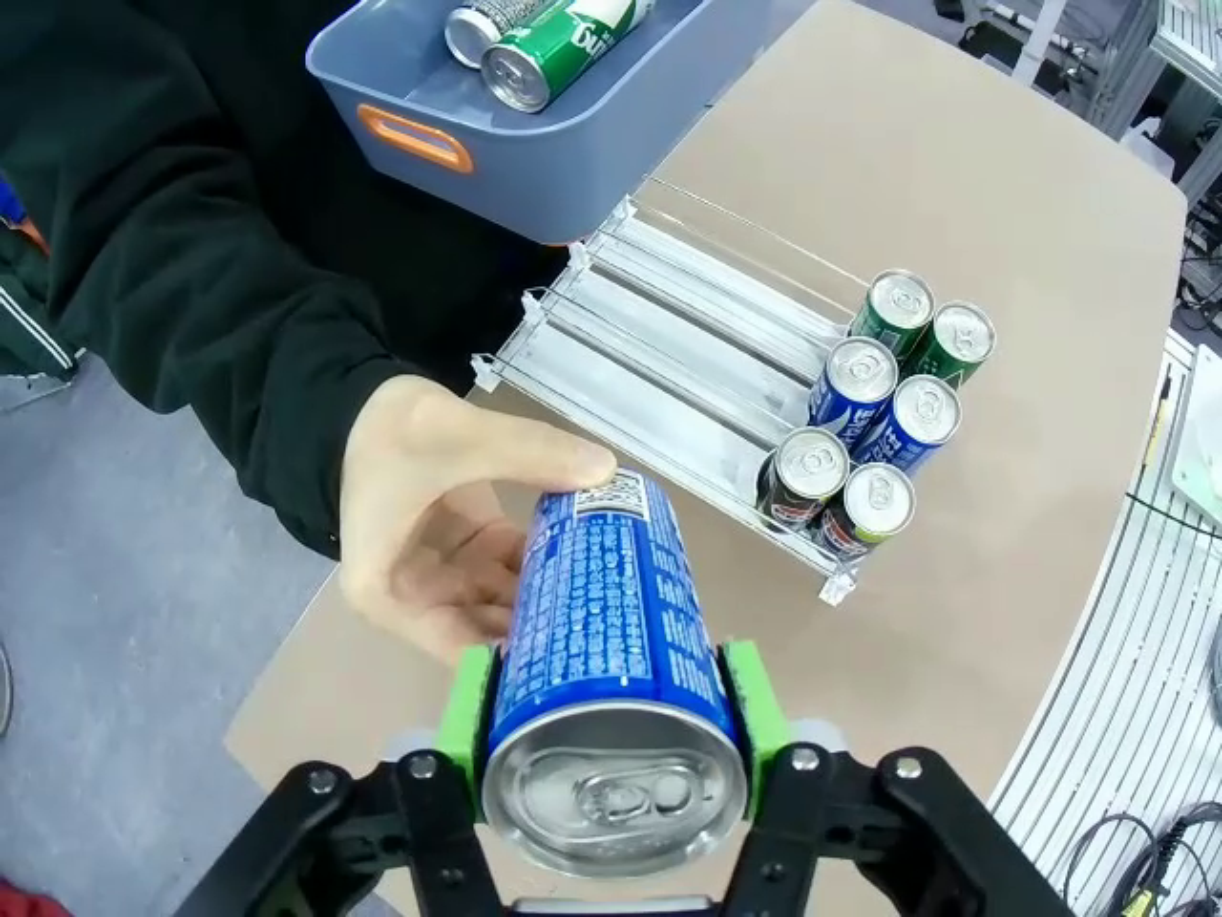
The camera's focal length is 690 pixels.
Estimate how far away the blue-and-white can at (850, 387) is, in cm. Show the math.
Real span ≈ 4.9 cm
Edge pixels: (823, 370), (882, 406)
Span in the image = √((882 - 823)² + (406 - 370)²) = 69 px
Distance from the camera = focal length · real span / span in the image = 690 · 4.9 / 69 = 49.0 cm
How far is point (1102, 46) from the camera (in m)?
1.881
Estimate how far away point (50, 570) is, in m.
1.548
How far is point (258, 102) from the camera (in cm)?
38.3
